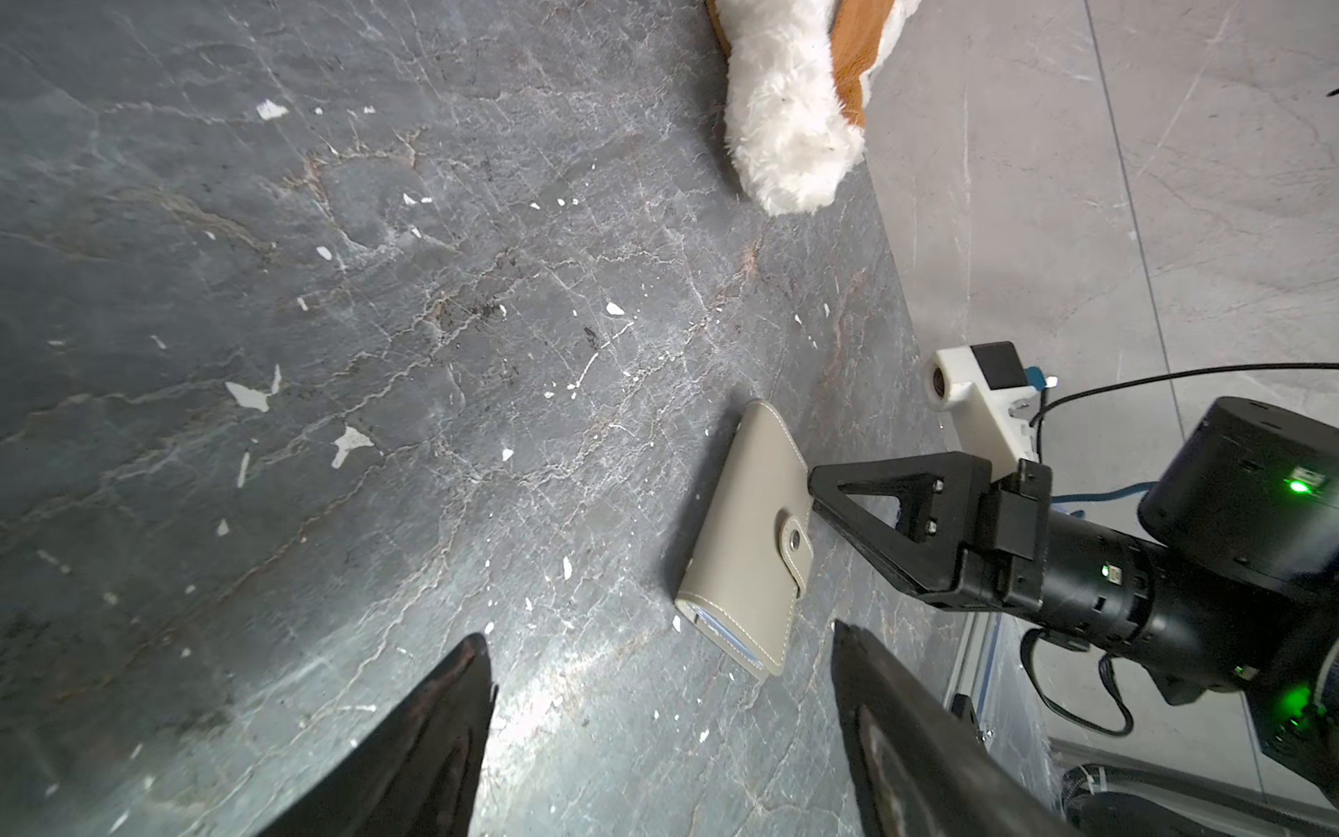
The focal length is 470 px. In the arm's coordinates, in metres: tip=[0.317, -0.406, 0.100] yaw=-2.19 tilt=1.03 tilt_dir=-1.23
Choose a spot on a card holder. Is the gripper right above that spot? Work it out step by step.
Card holder: at (738, 522)
Where the gripper would land: (496, 627)
Gap right in the image ≈ 0.102 m
Gap up in the image ≈ 0.035 m
Image right, in the arm's axes = (cos(yaw), sin(yaw)) = (cos(-2.19), sin(-2.19)) = (-0.580, -0.814)
Image up, in the arm's axes = (-sin(yaw), cos(yaw)) = (0.814, -0.580)
Move = gap right × image right + gap up × image up = 0.102 × (-0.580, -0.814) + 0.035 × (0.814, -0.580) = (-0.031, -0.103) m
Target = tip + move = (0.317, -0.406) + (-0.031, -0.103) = (0.286, -0.509) m
Distance to move = √((-0.031)² + (-0.103)²) = 0.108 m
Lined up (within 0.02 m)? 0.108 ≥ 0.02, so no
